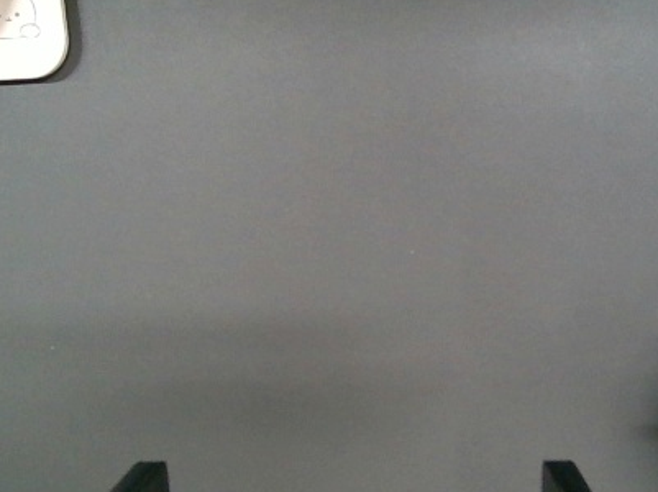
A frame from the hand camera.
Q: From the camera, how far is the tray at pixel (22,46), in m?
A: 0.581 m.
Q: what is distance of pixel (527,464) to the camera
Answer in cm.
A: 56.4 cm.
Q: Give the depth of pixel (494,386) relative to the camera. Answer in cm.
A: 55.7 cm.
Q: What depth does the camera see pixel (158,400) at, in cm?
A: 61.6 cm.
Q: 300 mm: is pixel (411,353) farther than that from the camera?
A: Yes.
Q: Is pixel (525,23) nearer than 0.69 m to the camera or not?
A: Yes.
